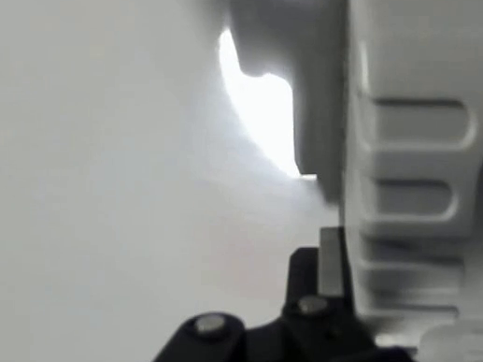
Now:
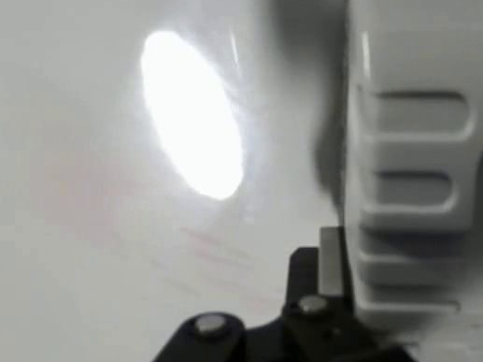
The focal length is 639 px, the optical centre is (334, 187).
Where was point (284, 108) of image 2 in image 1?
hidden
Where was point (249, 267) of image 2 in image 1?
hidden
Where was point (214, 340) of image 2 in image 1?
on the gripper
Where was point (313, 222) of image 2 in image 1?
hidden
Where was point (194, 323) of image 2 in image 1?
on the gripper
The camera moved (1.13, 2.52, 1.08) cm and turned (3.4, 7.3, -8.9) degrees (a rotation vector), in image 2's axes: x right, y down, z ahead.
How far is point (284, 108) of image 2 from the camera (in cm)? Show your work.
In image 1: hidden, so can't triangulate
Depth by eye ≈ 16.5 cm
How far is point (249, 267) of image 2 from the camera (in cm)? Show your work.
In image 1: hidden, so can't triangulate
Depth by eye ≈ 20.2 cm
